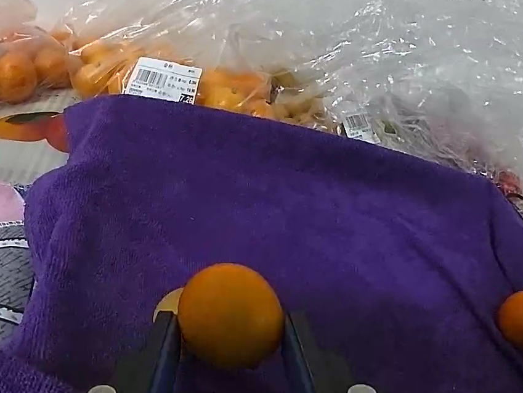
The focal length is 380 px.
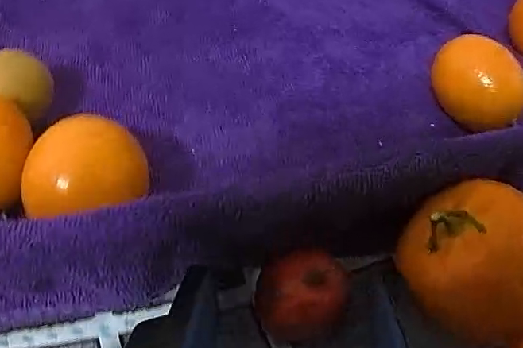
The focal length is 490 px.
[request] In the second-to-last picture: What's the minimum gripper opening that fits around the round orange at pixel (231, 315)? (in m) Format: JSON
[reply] {"value_m": 0.031}
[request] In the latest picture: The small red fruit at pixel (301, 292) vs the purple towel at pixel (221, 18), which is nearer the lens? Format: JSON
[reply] {"value": "small red fruit"}
